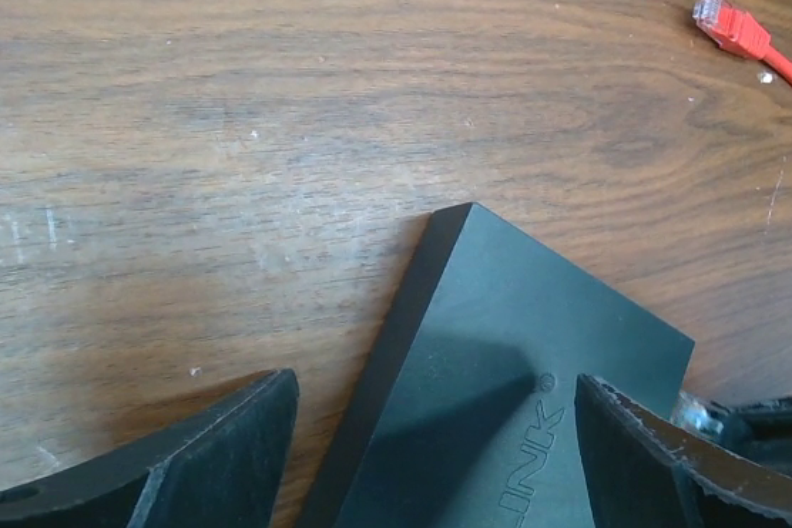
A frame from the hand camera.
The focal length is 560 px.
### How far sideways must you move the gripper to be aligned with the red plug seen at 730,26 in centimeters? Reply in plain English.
Probably 11.5 cm to the right.

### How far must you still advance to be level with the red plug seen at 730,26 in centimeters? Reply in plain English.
Close to 14.6 cm.

